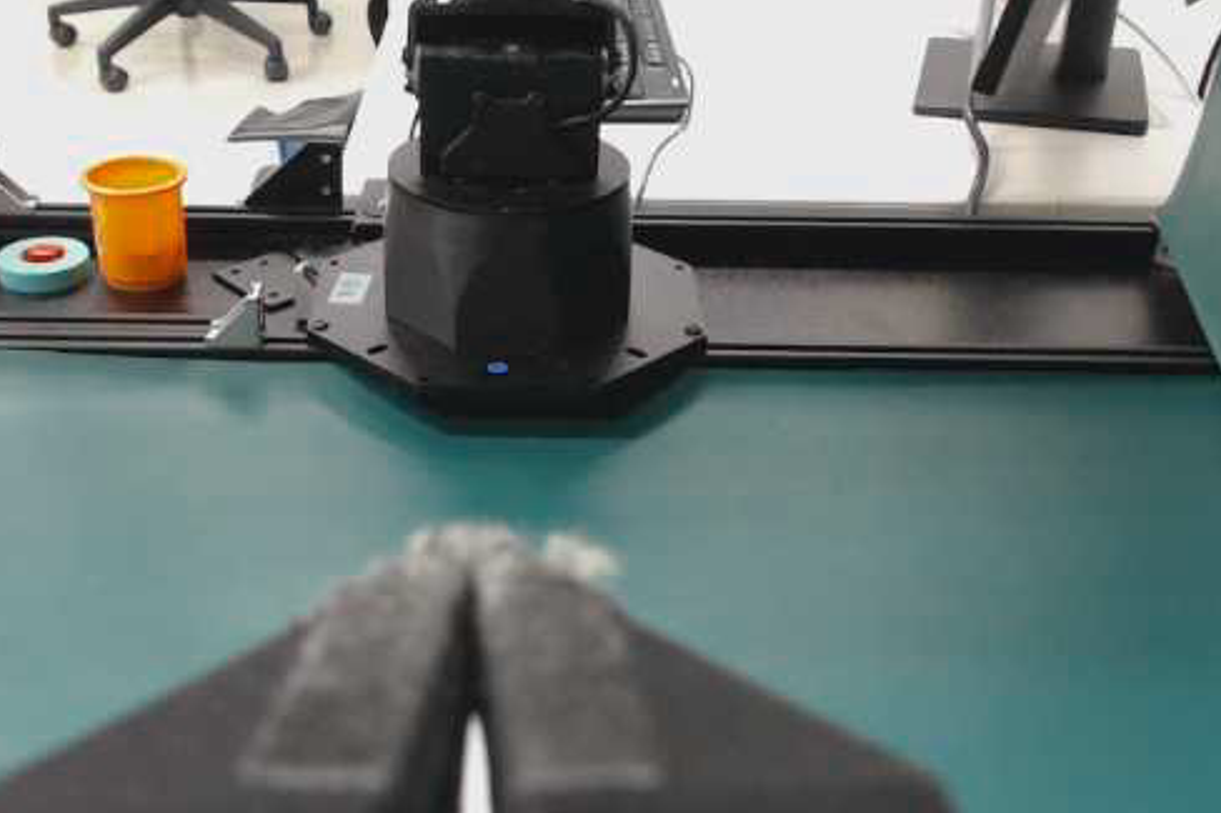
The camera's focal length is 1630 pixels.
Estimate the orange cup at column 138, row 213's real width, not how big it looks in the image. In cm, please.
Approx. 4.8 centimetres
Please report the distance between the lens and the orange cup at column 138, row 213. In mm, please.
Approx. 873 millimetres
